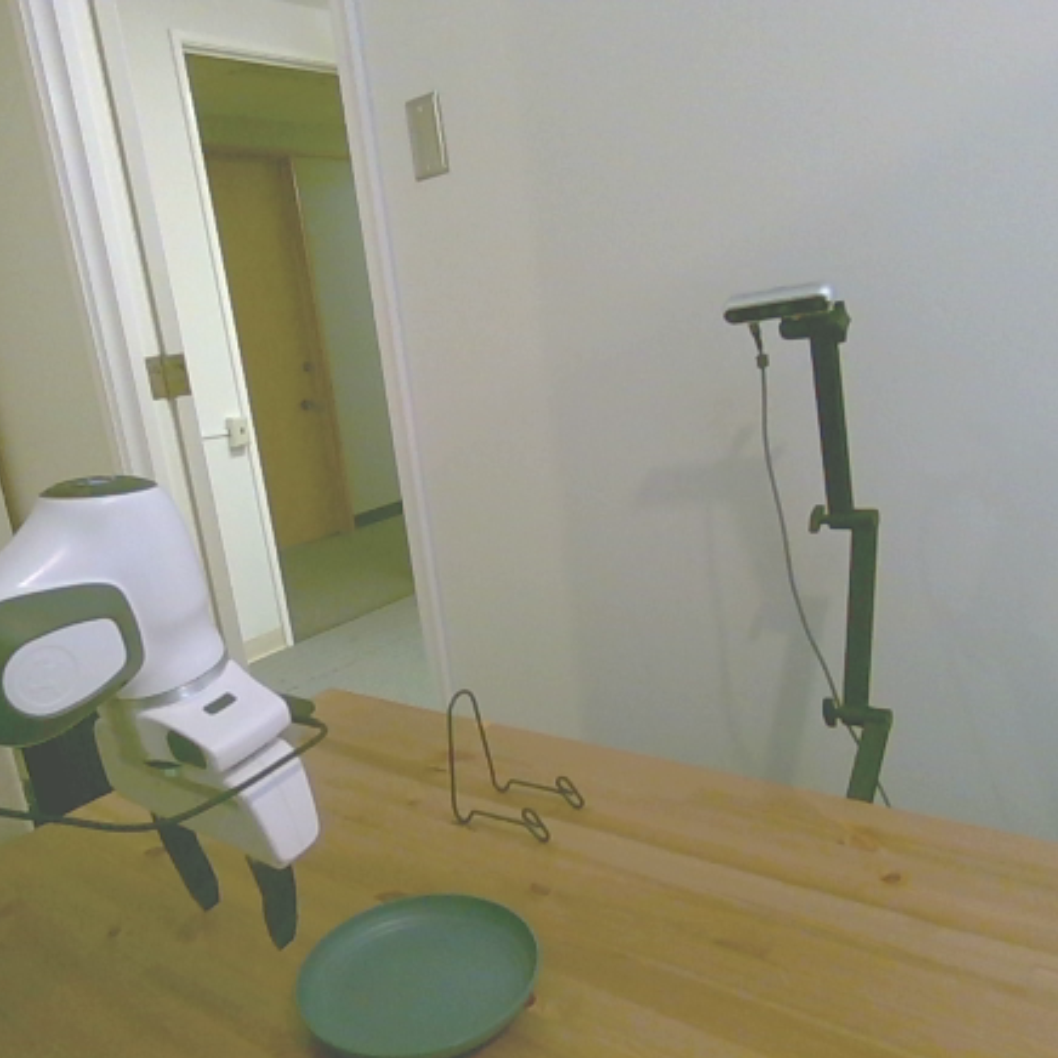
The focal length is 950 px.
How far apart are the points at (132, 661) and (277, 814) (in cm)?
13.2
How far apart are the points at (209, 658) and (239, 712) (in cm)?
4.2
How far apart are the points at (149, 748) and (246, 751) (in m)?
0.07
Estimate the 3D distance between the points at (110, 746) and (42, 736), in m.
0.17
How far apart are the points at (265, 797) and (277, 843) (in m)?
0.03
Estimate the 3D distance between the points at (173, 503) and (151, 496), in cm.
2.0
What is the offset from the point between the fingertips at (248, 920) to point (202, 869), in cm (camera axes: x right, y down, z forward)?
-3.8, -3.5, 1.1
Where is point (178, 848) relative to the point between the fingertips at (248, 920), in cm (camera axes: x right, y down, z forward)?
-5.2, -5.6, -0.3
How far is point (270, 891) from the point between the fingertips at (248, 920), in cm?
8.0
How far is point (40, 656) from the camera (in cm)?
51.7
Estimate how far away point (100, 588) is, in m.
0.55
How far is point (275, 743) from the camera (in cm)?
61.3
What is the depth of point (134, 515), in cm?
56.8
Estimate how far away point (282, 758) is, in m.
0.61
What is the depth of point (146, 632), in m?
0.57
